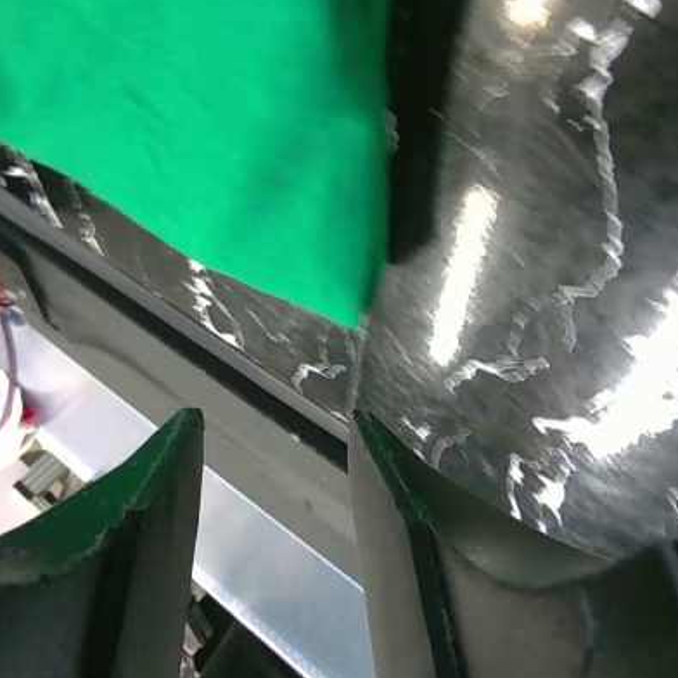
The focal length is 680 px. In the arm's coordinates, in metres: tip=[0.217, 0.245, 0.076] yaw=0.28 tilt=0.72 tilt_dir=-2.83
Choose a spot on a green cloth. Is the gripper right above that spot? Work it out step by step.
Green cloth: pixel (180, 57)
Going straight down, the gripper lands at: (444, 252)
Gap right in the picture ≈ -0.058 m
Gap up in the picture ≈ 0.049 m
Picture right, in the arm's axes = (cos(yaw), sin(yaw)) = (cos(0.28), sin(0.28)) = (0.961, 0.276)
Picture up, in the arm's axes = (-sin(yaw), cos(yaw)) = (-0.276, 0.961)
Move = gap right · picture right + gap up · picture up = -0.058 · (0.961, 0.276) + 0.049 · (-0.276, 0.961) = (-0.069, 0.031) m
New position = tip + move = (0.217, 0.245) + (-0.069, 0.031) = (0.148, 0.276) m
Distance to move = √((-0.069)² + 0.031²) = 0.076 m
Lined up (within 0.02 m)? 0.076 ≥ 0.02, so no
